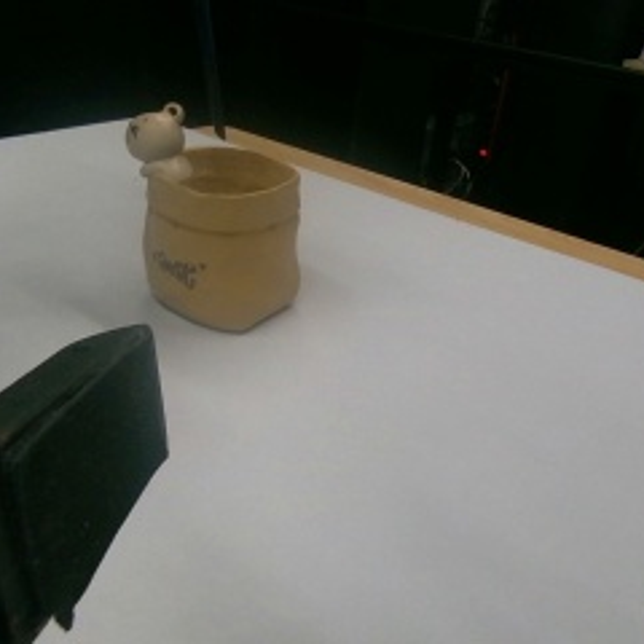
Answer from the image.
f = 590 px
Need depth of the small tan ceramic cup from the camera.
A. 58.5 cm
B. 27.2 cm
B
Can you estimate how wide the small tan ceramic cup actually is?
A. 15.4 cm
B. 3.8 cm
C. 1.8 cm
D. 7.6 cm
D
